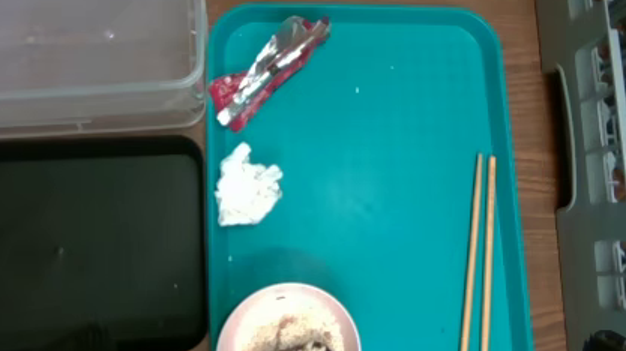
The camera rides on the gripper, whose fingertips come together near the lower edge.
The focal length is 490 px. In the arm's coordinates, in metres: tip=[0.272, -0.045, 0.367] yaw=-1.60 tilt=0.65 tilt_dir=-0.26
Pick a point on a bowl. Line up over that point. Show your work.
Bowl: at (278, 300)
Going straight down, the gripper lands at: (280, 283)
Error right in the image ≈ -0.002 m
Error up in the image ≈ -0.016 m
Image right, in the arm's axes = (cos(yaw), sin(yaw)) = (cos(-1.60), sin(-1.60)) = (-0.029, -1.000)
Image up, in the arm's axes = (-sin(yaw), cos(yaw)) = (1.000, -0.029)
Move = error right × image right + error up × image up = -0.002 × (-0.029, -1.000) + (-0.016) × (1.000, -0.029) = (-0.016, 0.002) m
Target = tip + move = (0.272, -0.045) + (-0.016, 0.002) = (0.256, -0.043) m
Length of the move = √((-0.016)² + 0.002²) = 0.016 m
Lined up before moving (within 0.02 m)? 0.016 < 0.02, so yes
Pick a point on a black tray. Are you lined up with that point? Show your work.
Black tray: at (38, 240)
Going straight down, the gripper lands at: (280, 283)
Error right in the image ≈ -0.214 m
Error up in the image ≈ 0.033 m
Image right, in the arm's axes = (cos(yaw), sin(yaw)) = (cos(-1.60), sin(-1.60)) = (-0.029, -1.000)
Image up, in the arm's axes = (-sin(yaw), cos(yaw)) = (1.000, -0.029)
Move = error right × image right + error up × image up = -0.214 × (-0.029, -1.000) + 0.033 × (1.000, -0.029) = (0.039, 0.213) m
Target = tip + move = (0.272, -0.045) + (0.039, 0.213) = (0.311, 0.168) m
Length of the move = √(0.039² + 0.213²) = 0.217 m
Lined up (within 0.02 m)? 0.217 ≥ 0.02, so no
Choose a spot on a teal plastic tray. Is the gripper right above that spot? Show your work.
Teal plastic tray: at (374, 128)
Going straight down, the gripper lands at: (280, 283)
Error right in the image ≈ 0.090 m
Error up in the image ≈ 0.154 m
Image right, in the arm's axes = (cos(yaw), sin(yaw)) = (cos(-1.60), sin(-1.60)) = (-0.029, -1.000)
Image up, in the arm's axes = (-sin(yaw), cos(yaw)) = (1.000, -0.029)
Move = error right × image right + error up × image up = 0.090 × (-0.029, -1.000) + 0.154 × (1.000, -0.029) = (0.151, -0.094) m
Target = tip + move = (0.272, -0.045) + (0.151, -0.094) = (0.423, -0.139) m
Length of the move = √(0.151² + (-0.094)²) = 0.178 m
Lined up (within 0.02 m)? 0.178 ≥ 0.02, so no
